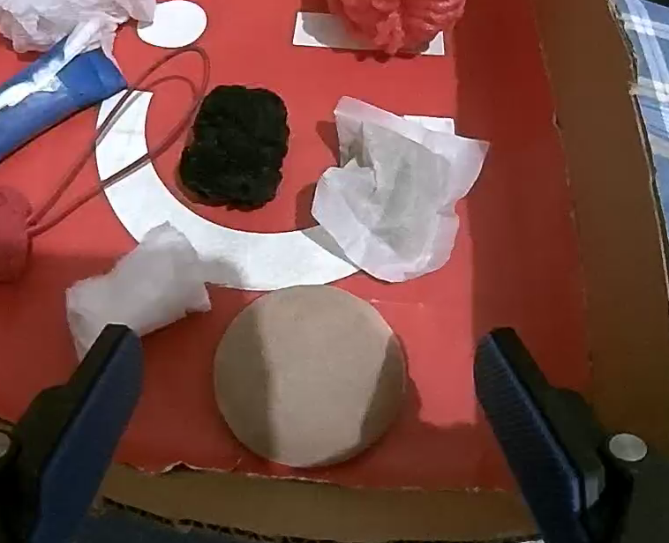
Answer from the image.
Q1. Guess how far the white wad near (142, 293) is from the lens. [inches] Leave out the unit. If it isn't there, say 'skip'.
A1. 5.8

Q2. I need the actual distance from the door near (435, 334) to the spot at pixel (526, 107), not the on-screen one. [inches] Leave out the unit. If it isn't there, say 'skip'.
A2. skip

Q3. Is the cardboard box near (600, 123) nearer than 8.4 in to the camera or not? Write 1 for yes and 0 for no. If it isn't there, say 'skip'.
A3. 1

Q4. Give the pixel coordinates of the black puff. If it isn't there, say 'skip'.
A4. (236, 147)

